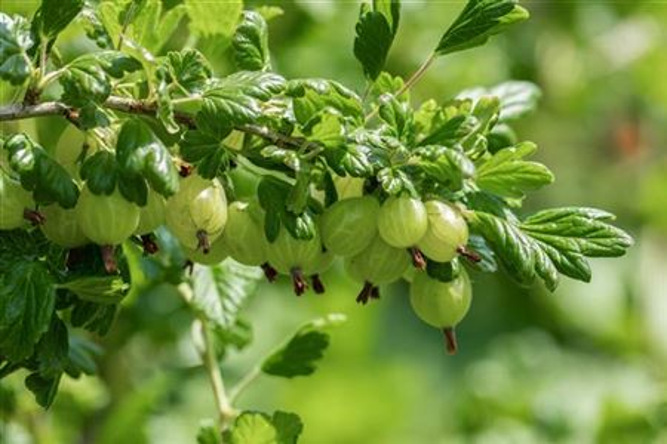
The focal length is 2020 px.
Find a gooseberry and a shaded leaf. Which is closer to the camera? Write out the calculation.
Gooseberry: at (105, 221), depth ≈ 48.1 cm
Shaded leaf: at (303, 348), depth ≈ 63.0 cm
Comparison: 48.1 < 63.0
Answer: gooseberry
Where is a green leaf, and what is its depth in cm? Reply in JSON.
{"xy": [552, 243], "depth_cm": 51.1}
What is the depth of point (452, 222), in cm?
50.1
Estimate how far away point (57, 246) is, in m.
0.513
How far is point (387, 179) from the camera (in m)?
0.496
